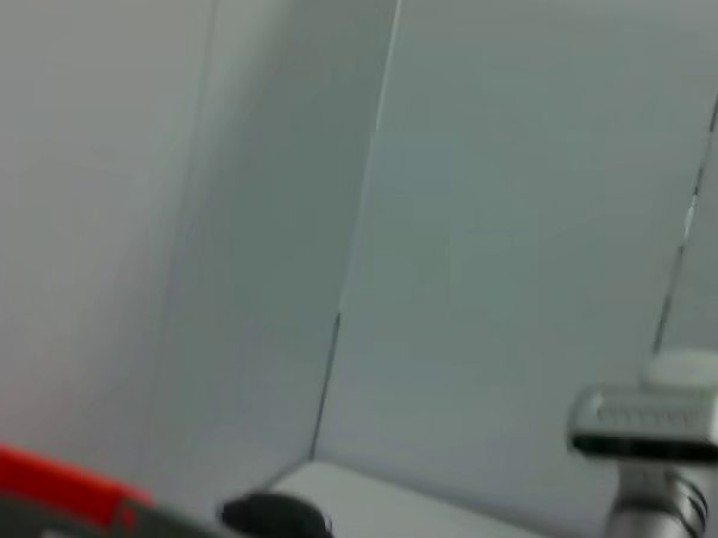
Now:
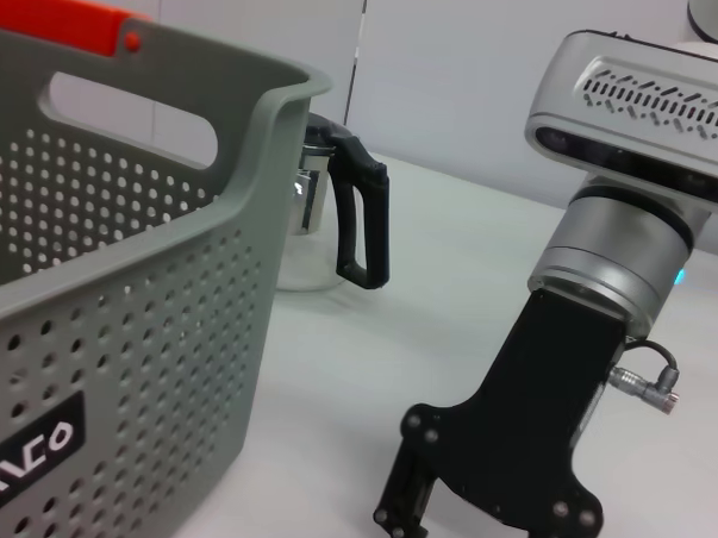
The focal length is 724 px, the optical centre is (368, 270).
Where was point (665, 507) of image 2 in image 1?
out of view
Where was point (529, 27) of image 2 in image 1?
[488, 359]
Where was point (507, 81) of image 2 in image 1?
[471, 405]
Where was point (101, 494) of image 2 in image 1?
out of view
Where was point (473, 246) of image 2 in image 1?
out of view
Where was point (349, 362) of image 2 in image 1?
out of view
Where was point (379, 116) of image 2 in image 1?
[351, 432]
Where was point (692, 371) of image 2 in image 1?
out of view
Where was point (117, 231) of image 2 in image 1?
out of view
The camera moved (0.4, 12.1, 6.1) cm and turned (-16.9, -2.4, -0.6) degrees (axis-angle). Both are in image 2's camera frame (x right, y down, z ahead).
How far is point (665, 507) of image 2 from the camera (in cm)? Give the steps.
Same point in image 1: out of view, so can't triangulate
Depth ≈ 39.8 cm
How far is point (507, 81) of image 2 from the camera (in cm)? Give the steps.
Same point in image 1: (471, 405)
Lens distortion: small
Without the rotation = (471, 405) rotated by (16.9, 2.4, 0.6) degrees = (501, 191)
Parallax in y = 191 - 81 = 110 px
Pixels from centre = 191 - 270 = -79 px
Depth = (focal length · move down - pixels from centre · move ahead) / parallax = (724 · 12.1 - (-79) · 6.1) / 110 = (8760.4 - (-481.9)) / 110 = 9242.3 / 110 = 84.0 cm
